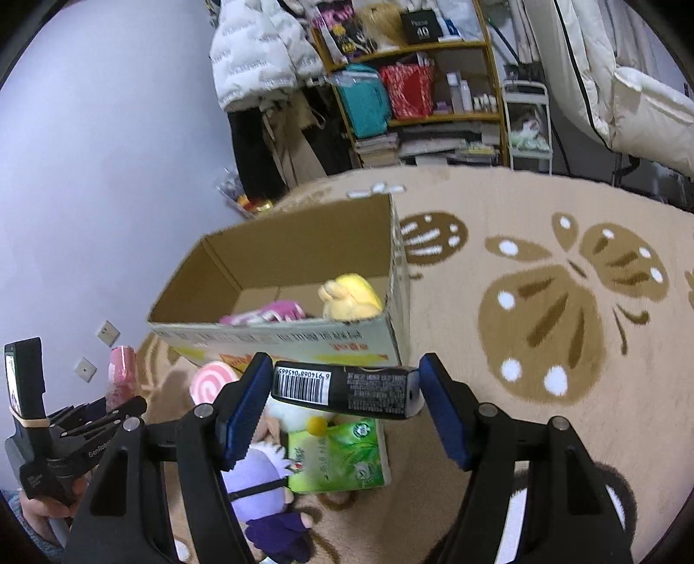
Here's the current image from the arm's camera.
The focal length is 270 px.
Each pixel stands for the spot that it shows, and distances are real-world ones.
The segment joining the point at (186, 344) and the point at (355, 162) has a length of 117.5 centimeters.
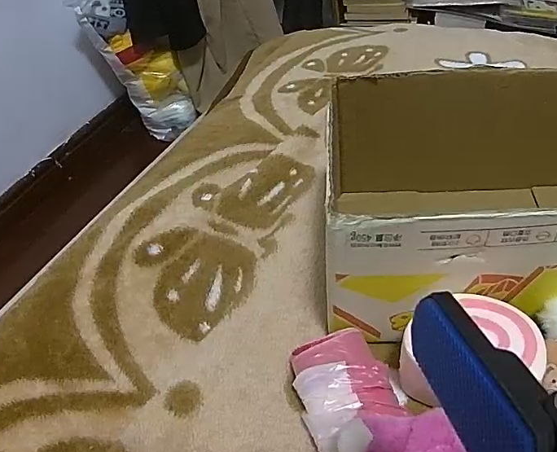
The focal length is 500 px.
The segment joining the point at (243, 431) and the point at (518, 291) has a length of 17.4 centimeters.
